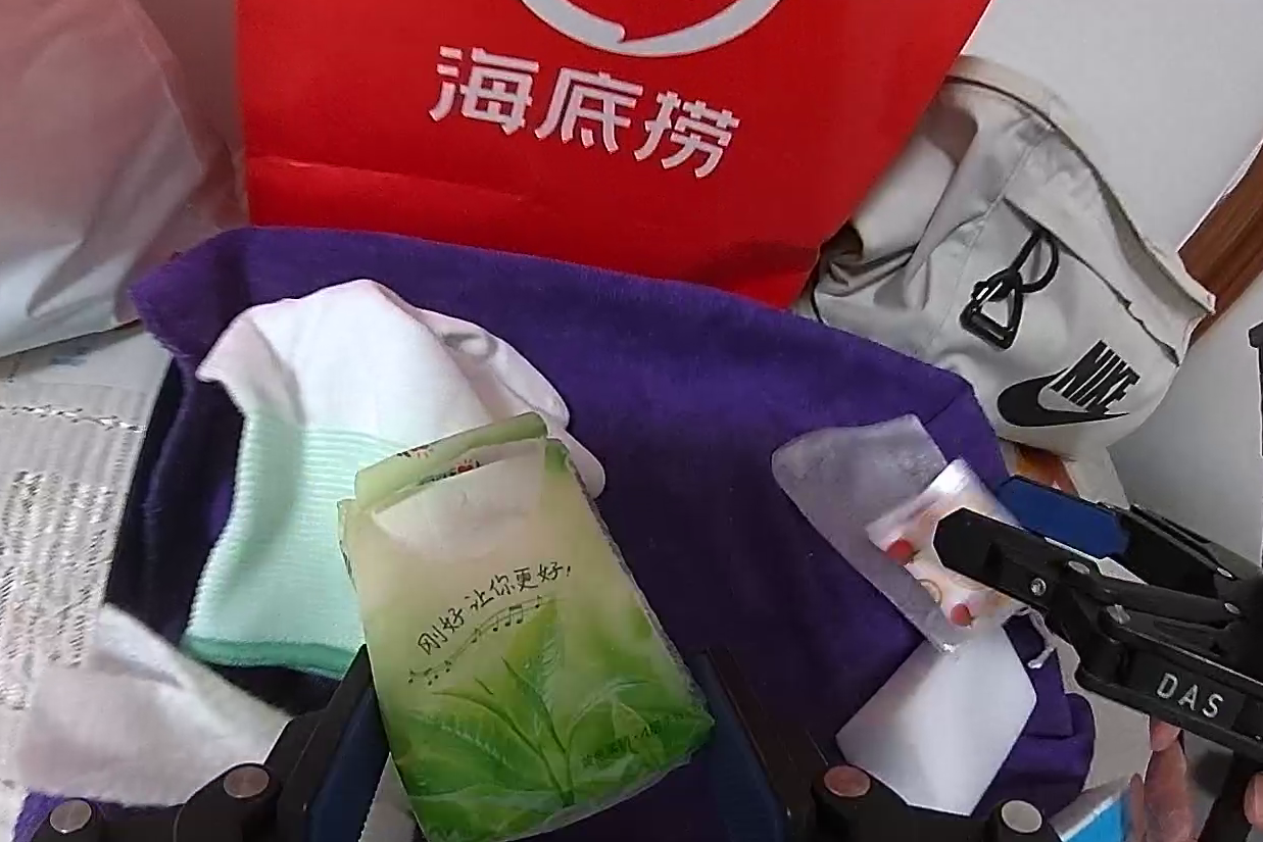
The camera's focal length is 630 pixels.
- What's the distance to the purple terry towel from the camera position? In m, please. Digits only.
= 0.233
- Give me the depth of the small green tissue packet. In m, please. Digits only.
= 0.100
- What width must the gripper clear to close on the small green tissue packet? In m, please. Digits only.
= 0.049
